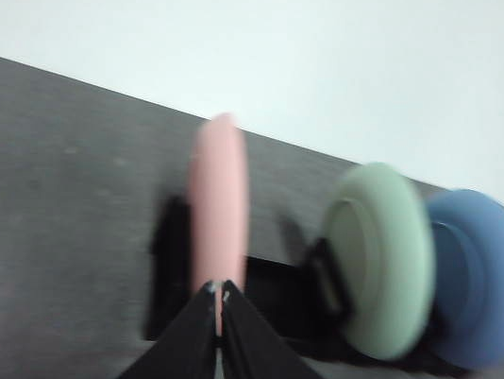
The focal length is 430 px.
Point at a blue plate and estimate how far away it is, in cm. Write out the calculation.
Location: (472, 227)
Edge pixels: (469, 190), (476, 368)
Apparent span = √((476 − 469)² + (368 − 190)²) = 178 px
Physical span ≈ 18.3 cm
Distance from the camera = focal length × physical span ÷ apparent span = 430 × 18.3 ÷ 178 = 44.2 cm
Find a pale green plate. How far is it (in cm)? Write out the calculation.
Location: (376, 225)
Edge pixels: (363, 166), (402, 356)
Apparent span = √((402 − 363)² + (356 − 166)²) = 194 px
Physical span ≈ 18.0 cm
Distance from the camera = focal length × physical span ÷ apparent span = 430 × 18.0 ÷ 194 = 39.9 cm
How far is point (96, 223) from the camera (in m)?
0.479
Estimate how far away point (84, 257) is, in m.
0.436
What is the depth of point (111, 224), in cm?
48.7
